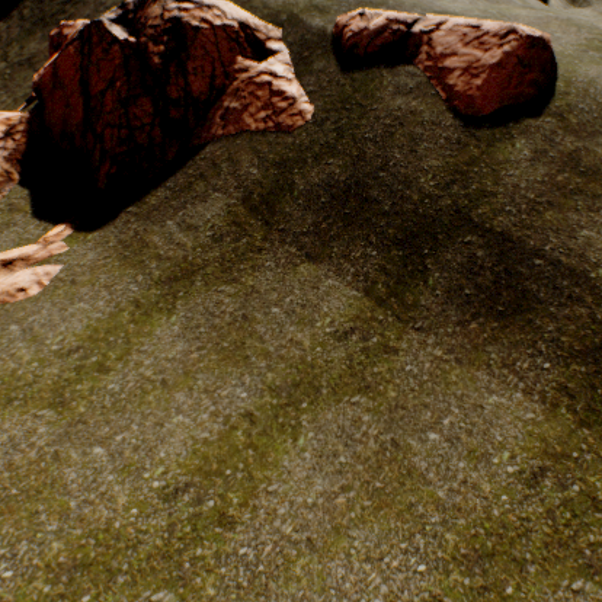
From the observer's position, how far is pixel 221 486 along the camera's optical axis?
19.7 feet

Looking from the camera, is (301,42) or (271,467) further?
(301,42)

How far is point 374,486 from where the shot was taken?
5.76 metres

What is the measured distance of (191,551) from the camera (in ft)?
18.2

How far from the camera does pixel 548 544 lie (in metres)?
5.04

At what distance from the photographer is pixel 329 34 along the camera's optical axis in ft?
35.1

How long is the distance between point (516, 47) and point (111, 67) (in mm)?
8749

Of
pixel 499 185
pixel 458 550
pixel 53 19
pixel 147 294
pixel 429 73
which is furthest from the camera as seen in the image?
pixel 53 19

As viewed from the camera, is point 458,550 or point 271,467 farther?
point 271,467

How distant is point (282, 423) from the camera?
6.49 metres

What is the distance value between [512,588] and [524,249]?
14.9ft

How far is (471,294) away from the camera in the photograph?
22.8ft

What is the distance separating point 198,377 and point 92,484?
1.80 m

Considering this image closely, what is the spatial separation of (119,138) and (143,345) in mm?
4974

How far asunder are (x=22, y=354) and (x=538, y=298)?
797cm

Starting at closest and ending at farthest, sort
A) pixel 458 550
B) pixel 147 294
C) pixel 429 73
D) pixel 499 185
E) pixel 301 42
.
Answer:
pixel 458 550 < pixel 499 185 < pixel 147 294 < pixel 429 73 < pixel 301 42

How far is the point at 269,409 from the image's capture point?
21.9 feet

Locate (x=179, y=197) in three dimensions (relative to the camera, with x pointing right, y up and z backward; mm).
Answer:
(-2415, 2151, -9721)

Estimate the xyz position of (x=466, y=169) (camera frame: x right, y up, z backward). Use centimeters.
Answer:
(301, 240, -797)

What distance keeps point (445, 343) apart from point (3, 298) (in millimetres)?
7560

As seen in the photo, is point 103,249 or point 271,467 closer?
point 271,467

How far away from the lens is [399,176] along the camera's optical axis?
830 centimetres

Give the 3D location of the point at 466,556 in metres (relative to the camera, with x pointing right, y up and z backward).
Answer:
(1.82, -2.76, -5.12)
